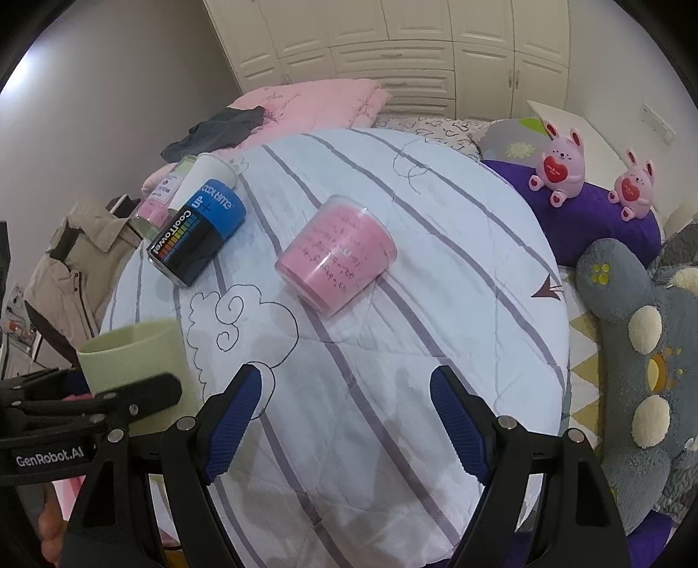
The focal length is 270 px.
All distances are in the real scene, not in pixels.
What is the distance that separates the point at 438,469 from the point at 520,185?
53.8cm

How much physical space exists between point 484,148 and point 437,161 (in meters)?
0.884

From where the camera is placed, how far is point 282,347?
0.198m

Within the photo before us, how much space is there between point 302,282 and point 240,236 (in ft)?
0.509

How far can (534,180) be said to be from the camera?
0.399 m

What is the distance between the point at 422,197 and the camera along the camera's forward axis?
0.248 meters

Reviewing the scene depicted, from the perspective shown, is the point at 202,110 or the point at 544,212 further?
the point at 202,110

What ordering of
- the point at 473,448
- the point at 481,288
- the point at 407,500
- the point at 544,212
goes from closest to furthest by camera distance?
the point at 473,448, the point at 407,500, the point at 481,288, the point at 544,212

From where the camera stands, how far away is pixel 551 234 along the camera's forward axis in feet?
1.457

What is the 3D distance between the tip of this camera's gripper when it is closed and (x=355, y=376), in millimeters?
49

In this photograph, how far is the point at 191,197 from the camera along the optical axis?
24.4 cm

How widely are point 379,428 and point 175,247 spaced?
0.239 meters

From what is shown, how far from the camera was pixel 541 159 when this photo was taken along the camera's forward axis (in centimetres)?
37.9

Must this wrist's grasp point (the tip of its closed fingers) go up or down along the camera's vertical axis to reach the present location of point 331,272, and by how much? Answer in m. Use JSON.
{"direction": "up", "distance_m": 0.053}

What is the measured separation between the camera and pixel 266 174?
0.337 metres

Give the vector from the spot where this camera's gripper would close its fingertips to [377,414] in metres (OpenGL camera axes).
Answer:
(0.020, -0.036, -0.029)

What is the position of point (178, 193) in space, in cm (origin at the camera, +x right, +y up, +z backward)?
(-21.1, 13.4, -27.6)

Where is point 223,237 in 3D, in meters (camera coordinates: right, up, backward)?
(-0.130, 0.067, -0.266)

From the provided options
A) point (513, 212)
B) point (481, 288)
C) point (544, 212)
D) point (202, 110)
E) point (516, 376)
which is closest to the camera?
point (516, 376)

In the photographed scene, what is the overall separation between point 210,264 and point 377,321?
194 mm

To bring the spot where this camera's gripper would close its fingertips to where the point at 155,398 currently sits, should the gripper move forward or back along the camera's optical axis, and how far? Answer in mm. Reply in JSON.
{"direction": "back", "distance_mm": 27}

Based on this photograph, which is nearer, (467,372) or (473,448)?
(473,448)

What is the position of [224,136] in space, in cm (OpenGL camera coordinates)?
(-44.1, 60.3, -79.0)

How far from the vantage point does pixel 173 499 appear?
0.042 metres

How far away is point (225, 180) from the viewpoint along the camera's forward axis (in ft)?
0.979

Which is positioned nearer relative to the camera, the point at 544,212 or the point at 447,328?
the point at 447,328

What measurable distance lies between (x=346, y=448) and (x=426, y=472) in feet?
0.174
